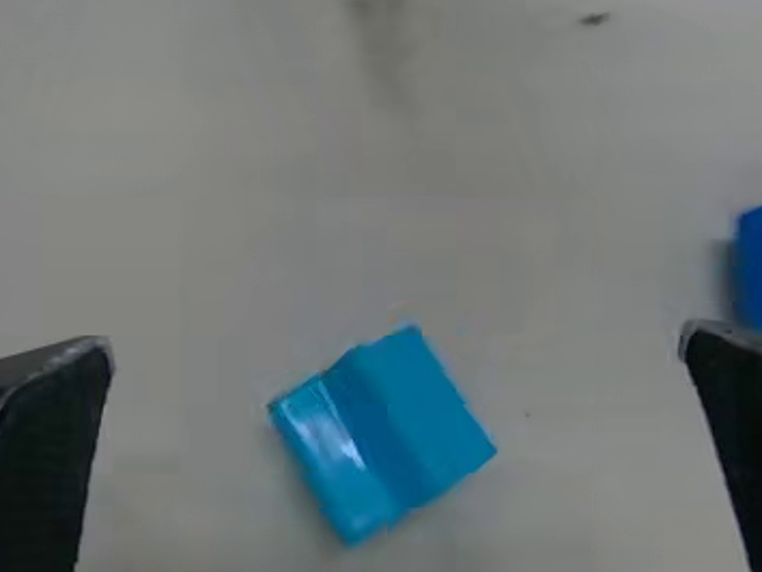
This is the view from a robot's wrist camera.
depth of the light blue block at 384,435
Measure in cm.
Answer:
15.4 centimetres
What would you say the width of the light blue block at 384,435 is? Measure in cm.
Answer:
3.2 centimetres
